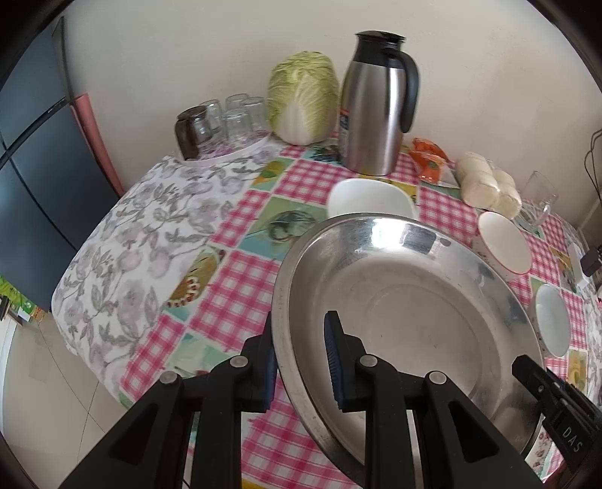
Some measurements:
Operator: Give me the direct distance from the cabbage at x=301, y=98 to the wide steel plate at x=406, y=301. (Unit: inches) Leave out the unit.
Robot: 15.2
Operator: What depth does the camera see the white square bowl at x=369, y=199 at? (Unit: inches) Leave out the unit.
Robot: 12.1
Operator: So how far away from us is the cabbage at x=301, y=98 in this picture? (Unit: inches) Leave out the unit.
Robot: 13.8
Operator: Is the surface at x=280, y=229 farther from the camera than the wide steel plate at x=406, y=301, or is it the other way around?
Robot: surface at x=280, y=229
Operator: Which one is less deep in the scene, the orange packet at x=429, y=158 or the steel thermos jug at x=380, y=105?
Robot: steel thermos jug
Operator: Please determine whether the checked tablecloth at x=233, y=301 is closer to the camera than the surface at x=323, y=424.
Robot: No.
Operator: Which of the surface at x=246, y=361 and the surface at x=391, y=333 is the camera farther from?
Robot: surface at x=391, y=333
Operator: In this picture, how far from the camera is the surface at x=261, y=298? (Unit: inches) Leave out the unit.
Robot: 10.6
